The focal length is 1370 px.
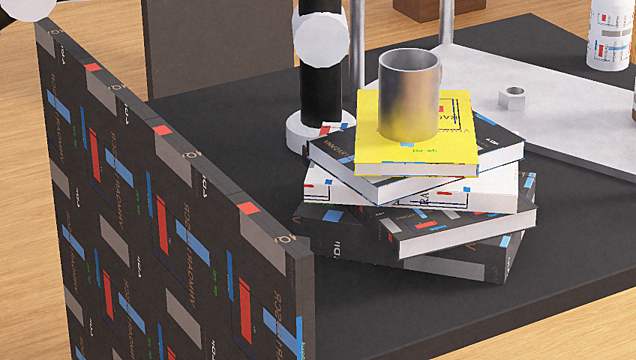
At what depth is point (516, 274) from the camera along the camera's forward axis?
149.2 centimetres

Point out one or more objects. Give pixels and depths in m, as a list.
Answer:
- book (421, 156): 1.449 m

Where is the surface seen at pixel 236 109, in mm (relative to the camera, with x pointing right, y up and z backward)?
(-112, 96, -1881)

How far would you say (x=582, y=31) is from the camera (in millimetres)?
3780

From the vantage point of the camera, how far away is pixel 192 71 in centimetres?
326.3

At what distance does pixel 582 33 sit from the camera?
148.42 inches

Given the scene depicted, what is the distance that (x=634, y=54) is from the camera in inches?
131.63

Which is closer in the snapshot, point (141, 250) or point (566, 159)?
point (141, 250)

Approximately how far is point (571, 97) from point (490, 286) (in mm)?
494

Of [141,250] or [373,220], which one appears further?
[141,250]

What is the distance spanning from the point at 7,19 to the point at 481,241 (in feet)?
2.097

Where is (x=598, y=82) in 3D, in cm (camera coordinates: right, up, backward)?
(39.4, 13.8, -192.5)

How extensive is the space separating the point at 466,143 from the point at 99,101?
1.480 feet

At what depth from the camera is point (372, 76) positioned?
6.497 ft

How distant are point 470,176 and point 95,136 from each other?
49.6 centimetres

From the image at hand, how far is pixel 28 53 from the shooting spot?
3.678 m

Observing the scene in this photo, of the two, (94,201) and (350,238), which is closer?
(350,238)

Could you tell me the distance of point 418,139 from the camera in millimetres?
1477
